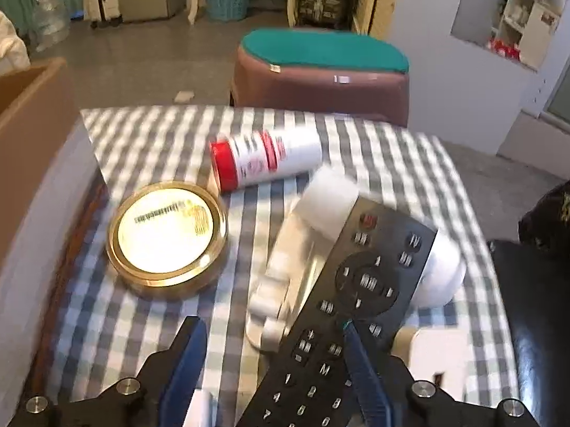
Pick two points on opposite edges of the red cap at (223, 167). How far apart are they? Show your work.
Actual span ≈ 3.5 cm
Opposite edges: (219, 140), (228, 190)
Span in pixels = sqrt((228 - 219)^2 + (190 - 140)^2) = 51 px
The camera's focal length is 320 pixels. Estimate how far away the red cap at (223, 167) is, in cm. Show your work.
Distance from the camera = focal length * actual span / span in pixels = 320 * 3.5 / 51 = 22.0 cm
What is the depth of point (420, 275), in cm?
13.5
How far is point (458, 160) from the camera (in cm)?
111.1
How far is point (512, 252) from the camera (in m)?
0.290
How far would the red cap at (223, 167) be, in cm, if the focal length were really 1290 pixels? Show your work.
Distance from the camera = focal length * actual span / span in pixels = 1290 * 3.5 / 51 = 88.5 cm
